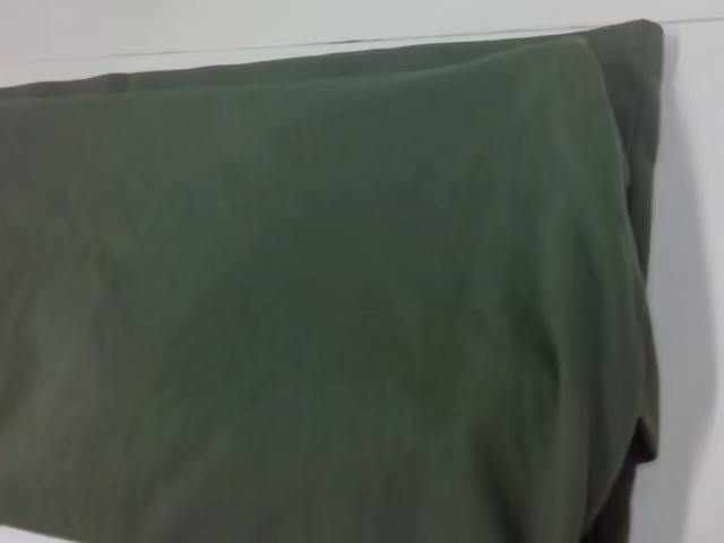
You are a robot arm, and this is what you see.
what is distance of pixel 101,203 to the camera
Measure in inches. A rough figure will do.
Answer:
14
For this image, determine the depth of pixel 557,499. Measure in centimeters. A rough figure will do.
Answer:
21
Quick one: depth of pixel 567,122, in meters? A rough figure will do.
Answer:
0.26
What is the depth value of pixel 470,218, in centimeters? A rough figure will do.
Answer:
27
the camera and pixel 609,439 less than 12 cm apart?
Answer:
nope
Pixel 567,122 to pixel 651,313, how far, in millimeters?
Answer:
77
